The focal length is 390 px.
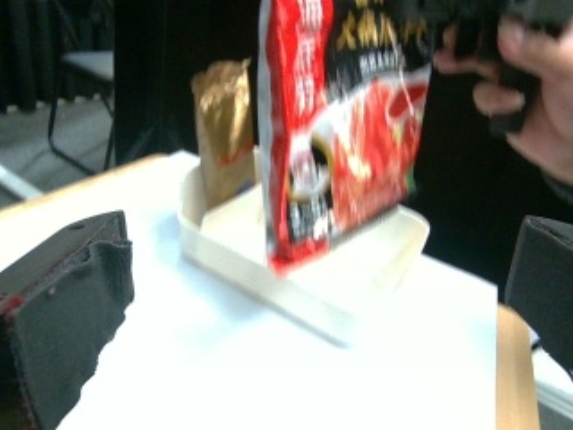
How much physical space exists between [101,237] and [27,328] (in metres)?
0.02

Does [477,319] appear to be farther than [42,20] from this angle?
No

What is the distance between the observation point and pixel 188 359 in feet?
1.02

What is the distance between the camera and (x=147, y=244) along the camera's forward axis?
42.1 cm

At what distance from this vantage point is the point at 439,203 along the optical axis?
25.83 inches

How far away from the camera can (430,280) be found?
48.2 cm

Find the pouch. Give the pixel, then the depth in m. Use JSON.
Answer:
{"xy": [342, 126], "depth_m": 0.241}

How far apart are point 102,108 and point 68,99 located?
0.670ft

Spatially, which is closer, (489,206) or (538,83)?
(538,83)

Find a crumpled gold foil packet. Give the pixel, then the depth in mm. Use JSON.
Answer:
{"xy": [224, 126], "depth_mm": 382}

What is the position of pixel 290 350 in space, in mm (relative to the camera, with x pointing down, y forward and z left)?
(119, 343, -4)

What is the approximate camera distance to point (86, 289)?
70mm

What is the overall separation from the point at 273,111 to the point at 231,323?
0.693 ft

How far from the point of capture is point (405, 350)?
372 mm

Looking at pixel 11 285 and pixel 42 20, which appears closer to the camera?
pixel 11 285

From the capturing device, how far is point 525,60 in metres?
0.25

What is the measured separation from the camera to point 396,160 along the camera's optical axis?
289 millimetres

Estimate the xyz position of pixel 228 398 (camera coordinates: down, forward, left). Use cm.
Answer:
(13.8, 29.1, 4.4)

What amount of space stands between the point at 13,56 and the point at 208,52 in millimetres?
1577
